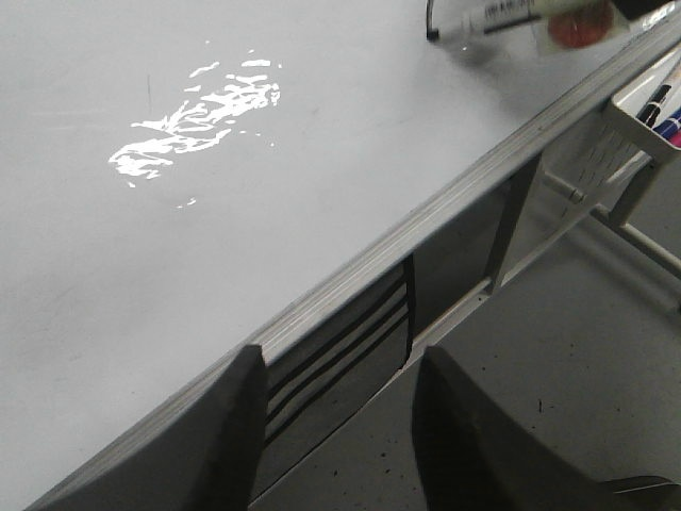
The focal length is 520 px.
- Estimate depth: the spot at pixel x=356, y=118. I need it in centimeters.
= 27.8
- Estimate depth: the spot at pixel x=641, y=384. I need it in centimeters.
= 104.7
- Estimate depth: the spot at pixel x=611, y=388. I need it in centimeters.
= 104.8
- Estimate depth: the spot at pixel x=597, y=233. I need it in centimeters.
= 122.6
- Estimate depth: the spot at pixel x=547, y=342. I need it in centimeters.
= 110.7
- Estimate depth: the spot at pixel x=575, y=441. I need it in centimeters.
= 100.3
